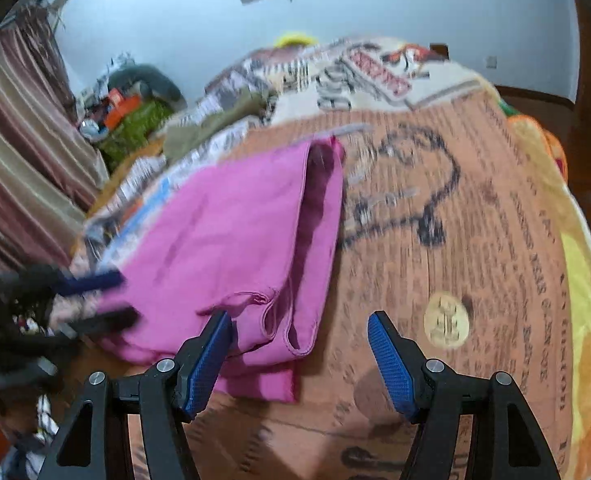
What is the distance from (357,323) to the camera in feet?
0.440

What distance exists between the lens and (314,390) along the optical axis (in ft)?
0.340

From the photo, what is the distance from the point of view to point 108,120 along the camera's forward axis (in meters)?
1.148

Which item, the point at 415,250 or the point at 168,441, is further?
the point at 415,250

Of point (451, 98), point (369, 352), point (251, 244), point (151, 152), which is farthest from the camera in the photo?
point (151, 152)

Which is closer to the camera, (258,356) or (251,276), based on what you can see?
(258,356)

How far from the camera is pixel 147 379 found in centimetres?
6.2

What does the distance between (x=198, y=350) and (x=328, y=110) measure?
1.244 feet

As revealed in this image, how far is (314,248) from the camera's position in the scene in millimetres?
152

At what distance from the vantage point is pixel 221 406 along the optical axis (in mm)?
98

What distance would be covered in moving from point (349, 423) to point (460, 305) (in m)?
0.102

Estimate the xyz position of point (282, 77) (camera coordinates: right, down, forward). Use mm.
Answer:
(-35, -429, 563)

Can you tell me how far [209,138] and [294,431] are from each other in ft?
1.542

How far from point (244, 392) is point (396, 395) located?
0.069 m

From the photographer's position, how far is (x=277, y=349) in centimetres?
10.3

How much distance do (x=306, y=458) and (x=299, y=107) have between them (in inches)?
17.80

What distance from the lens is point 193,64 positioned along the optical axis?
4.195 feet

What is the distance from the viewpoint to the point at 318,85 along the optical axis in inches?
19.14

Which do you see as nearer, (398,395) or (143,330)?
(398,395)

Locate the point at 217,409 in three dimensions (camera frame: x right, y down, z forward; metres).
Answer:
(-0.038, 0.080, 0.097)

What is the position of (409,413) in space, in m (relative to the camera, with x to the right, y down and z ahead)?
(0.035, 0.053, 0.058)

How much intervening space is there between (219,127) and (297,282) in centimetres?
39.3

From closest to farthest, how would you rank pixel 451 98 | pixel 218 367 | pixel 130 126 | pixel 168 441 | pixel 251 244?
pixel 168 441 → pixel 218 367 → pixel 251 244 → pixel 451 98 → pixel 130 126
